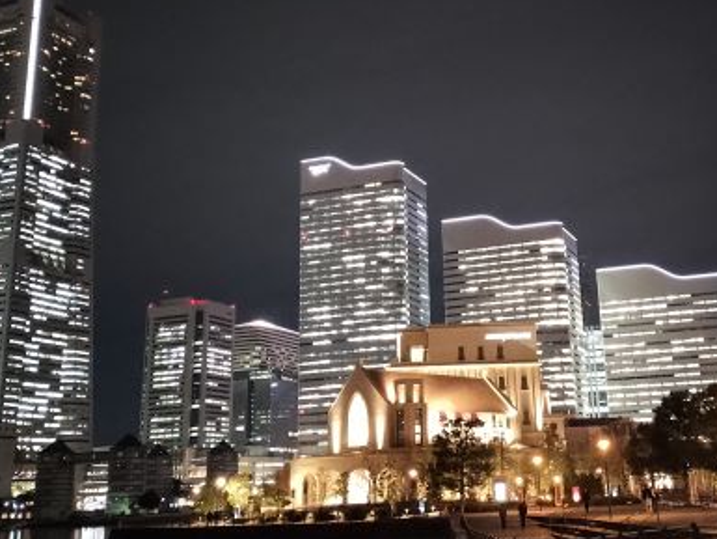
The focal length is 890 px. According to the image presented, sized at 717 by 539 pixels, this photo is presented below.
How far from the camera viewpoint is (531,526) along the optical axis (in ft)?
207

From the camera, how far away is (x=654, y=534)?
2192 cm

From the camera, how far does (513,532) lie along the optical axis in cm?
5698

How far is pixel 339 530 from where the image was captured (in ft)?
224

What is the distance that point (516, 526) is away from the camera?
64.8 meters

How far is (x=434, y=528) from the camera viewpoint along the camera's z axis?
6494cm
